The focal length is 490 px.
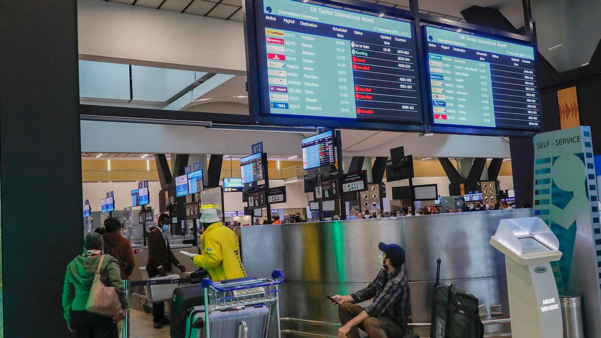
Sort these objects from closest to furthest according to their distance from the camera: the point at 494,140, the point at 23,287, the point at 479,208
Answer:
the point at 23,287 < the point at 479,208 < the point at 494,140

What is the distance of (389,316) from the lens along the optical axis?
4.19 metres

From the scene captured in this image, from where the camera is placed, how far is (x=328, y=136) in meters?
7.70

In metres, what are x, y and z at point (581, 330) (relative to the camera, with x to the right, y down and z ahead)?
(2.73, 1.57, 4.71)

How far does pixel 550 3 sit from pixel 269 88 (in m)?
5.36

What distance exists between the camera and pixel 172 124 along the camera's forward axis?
15.1 ft

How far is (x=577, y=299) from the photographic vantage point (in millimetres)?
4680

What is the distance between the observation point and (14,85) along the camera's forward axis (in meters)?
3.60

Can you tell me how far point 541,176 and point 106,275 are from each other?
175 inches

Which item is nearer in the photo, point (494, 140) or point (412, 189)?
point (412, 189)

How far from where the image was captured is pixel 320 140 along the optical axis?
784 centimetres

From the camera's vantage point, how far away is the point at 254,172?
30.5 ft

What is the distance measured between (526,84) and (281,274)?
13.7 feet

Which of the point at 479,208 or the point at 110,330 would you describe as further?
the point at 479,208

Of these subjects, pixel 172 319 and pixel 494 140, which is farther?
pixel 494 140

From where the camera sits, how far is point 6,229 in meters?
3.53

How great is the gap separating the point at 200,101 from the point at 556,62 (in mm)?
8224

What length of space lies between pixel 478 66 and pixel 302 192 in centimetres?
2431

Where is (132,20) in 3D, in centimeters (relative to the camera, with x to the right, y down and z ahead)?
(-259, -228, 748)

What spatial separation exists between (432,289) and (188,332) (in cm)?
279

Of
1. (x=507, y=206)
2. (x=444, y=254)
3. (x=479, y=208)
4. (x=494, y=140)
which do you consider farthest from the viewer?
(x=494, y=140)

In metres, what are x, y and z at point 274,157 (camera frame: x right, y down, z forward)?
(-1.32, -0.61, 24.58)

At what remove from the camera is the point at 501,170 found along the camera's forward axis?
34.5 m
